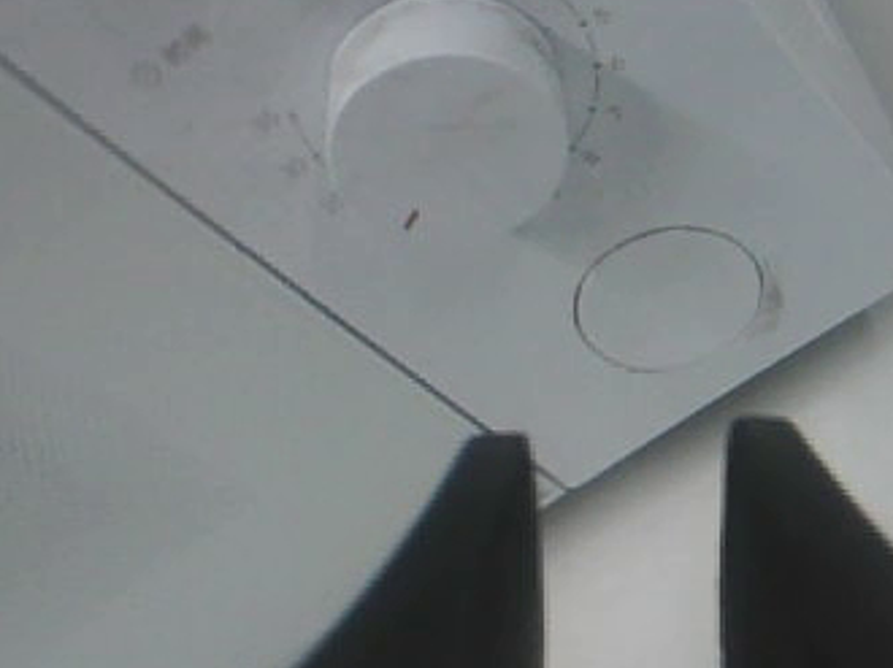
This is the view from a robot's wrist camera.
Judging by the image, how wide do you think the round button is, in cm? -> 3.5 cm
Find the distance between the round button and the camera. Measure in cm. -> 24.7 cm
